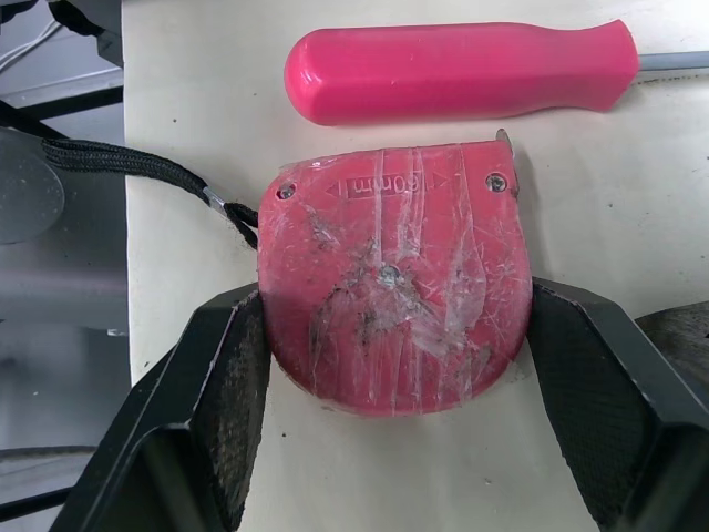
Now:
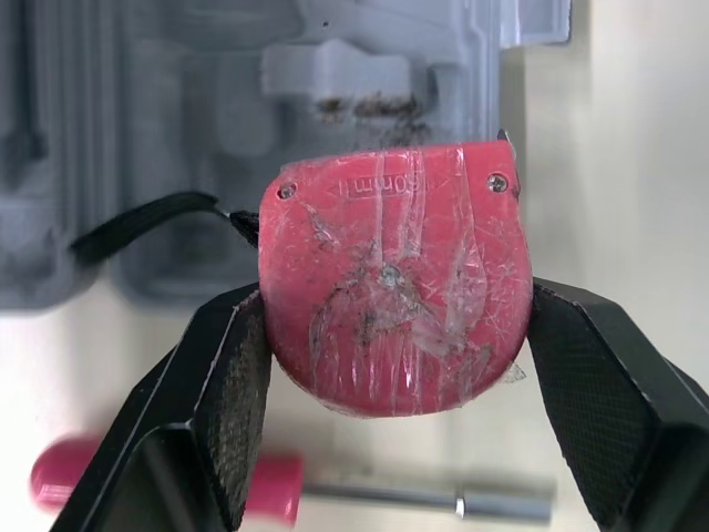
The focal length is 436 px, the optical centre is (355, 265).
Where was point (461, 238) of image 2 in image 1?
moved
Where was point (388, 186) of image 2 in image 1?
moved
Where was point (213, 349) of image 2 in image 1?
on the gripper
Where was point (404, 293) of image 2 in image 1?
moved
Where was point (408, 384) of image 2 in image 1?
moved
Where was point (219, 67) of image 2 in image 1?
out of view
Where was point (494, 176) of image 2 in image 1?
moved
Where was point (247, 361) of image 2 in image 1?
on the gripper
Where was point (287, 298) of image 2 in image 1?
moved
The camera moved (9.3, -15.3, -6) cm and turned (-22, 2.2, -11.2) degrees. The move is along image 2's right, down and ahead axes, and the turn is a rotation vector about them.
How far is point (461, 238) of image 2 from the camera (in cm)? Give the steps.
Same point in image 1: it moved, so can't triangulate
Estimated depth ≈ 8.9 cm
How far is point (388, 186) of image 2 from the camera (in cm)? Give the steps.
Same point in image 1: it moved, so can't triangulate
Estimated depth ≈ 9.1 cm
